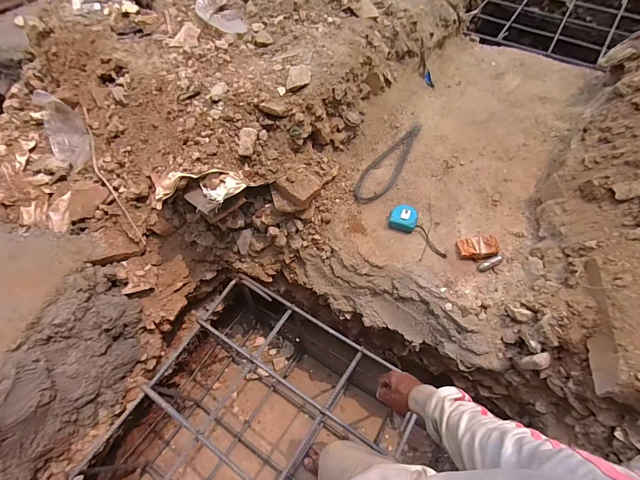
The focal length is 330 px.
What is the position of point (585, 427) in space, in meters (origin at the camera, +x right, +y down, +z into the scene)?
(0.627, 0.442, 0.784)

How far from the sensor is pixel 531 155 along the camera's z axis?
1172 mm

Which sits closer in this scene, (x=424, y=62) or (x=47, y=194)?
(x=47, y=194)

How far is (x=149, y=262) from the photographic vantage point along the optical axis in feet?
3.45

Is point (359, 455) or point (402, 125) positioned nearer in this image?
point (359, 455)

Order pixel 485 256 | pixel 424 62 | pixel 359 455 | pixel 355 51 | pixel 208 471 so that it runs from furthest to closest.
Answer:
pixel 424 62
pixel 208 471
pixel 355 51
pixel 485 256
pixel 359 455

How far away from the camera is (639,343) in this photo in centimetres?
65.7

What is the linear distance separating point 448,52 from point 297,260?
1178 millimetres

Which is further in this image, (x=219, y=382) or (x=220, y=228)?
(x=219, y=382)

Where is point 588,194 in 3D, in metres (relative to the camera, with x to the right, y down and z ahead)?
(0.716, -0.123, 0.886)

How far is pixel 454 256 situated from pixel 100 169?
3.626 feet

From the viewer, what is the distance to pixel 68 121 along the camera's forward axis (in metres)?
1.12

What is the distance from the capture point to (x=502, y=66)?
149.0 cm

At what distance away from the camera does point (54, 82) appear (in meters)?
1.16

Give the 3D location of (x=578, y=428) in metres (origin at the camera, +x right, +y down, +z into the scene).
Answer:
(0.622, 0.453, 0.799)

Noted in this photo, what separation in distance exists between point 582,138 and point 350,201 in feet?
2.46

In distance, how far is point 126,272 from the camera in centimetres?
100.2

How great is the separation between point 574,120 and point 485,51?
60.6cm

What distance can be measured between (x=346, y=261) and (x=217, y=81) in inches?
25.65

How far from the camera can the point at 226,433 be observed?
1.30 metres

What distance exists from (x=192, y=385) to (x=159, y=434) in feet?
0.63

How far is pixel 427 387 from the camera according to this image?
605 millimetres

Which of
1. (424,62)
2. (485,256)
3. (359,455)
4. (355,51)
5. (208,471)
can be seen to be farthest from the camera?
(424,62)
